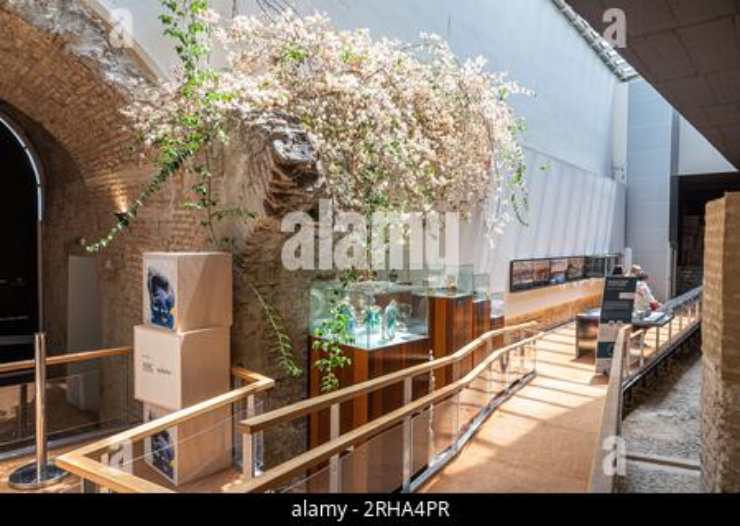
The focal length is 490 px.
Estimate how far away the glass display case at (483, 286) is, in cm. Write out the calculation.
Endpoints: (481, 273), (483, 299)
Actual size ≈ 39.7 cm
Apparent size = √((483 - 481)² + (299 - 273)²) = 26 px
Distance = focal length · actual size / apparent size = 490 · 39.7 / 26 = 748.2 cm
